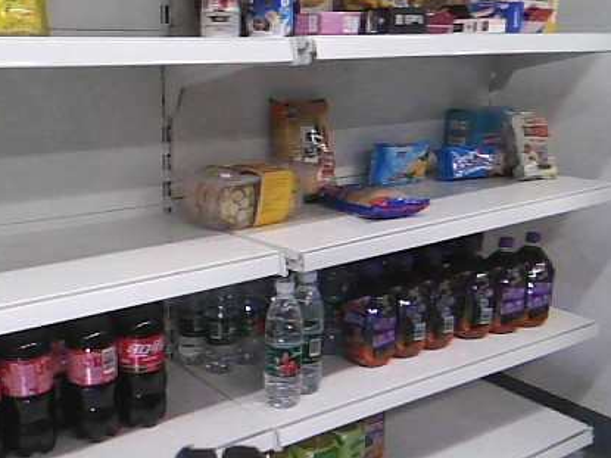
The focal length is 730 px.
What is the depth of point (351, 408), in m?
1.25
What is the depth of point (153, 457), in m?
1.09
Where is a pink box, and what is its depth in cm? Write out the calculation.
Pixel: (330, 21)
Opposite edges: (295, 23), (359, 23)
Span in pixels = 359 - 295 = 64 px
Physical span: about 9.7 cm
Depth = focal length * physical span / span in pixels = 730 * 9.7 / 64 = 110.6 cm
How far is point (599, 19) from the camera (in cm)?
164.0
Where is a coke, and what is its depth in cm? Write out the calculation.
Pixel: (140, 326)
Opposite edges: (120, 366), (164, 364)
Span in pixels = sqrt((164 - 120)^2 + (366 - 364)^2) = 44 px
Physical span: about 6.9 cm
Depth = focal length * physical span / span in pixels = 730 * 6.9 / 44 = 114.5 cm
